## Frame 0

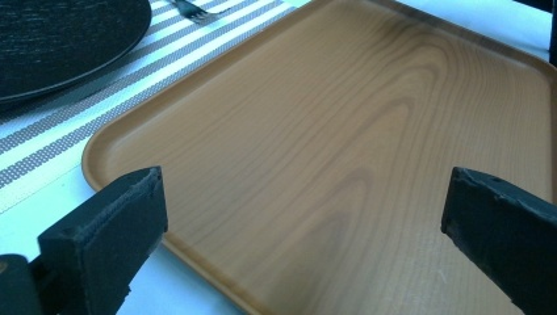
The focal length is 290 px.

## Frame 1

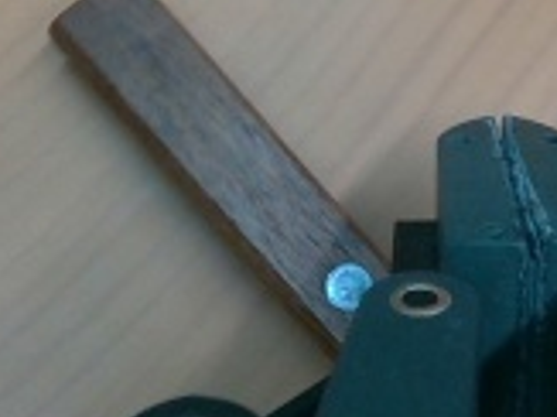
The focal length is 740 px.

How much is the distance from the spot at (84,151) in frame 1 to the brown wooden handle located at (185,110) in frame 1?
around 0.7 inches
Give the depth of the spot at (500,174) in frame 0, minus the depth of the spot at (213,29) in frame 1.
3.1 inches
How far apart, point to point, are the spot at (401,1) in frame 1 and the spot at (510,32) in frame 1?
around 0.8 inches
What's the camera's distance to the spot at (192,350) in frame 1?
around 4.4 inches
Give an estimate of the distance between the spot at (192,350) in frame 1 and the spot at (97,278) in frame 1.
around 0.7 inches
